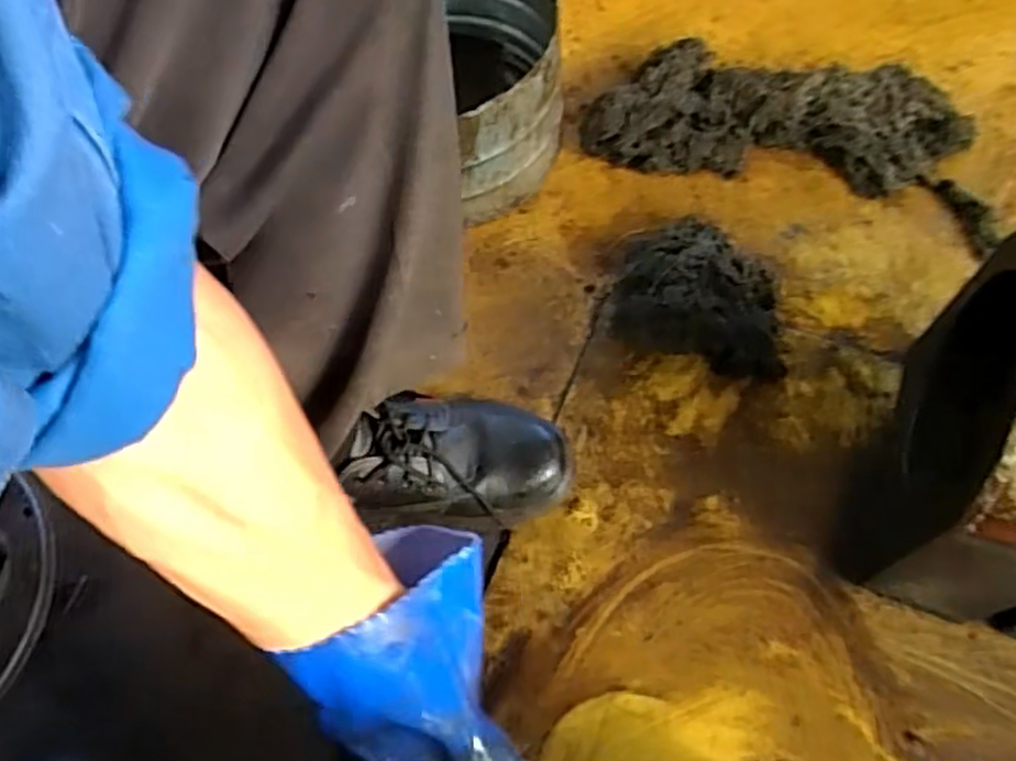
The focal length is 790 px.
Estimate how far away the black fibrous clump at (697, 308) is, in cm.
70.8
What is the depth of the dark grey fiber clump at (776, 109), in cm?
80.3
